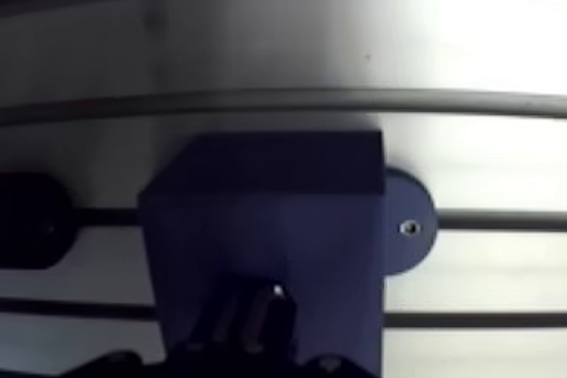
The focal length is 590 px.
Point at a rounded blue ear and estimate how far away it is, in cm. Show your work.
Pixel: (411, 212)
Endpoints: (410, 175), (410, 268)
Apparent span = 268 − 175 = 93 px
Real span ≈ 3.9 cm
Distance from the camera = focal length × real span / apparent span = 590 × 3.9 / 93 = 24.7 cm
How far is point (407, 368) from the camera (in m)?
0.28
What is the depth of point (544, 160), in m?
0.23
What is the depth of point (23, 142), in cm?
23.2
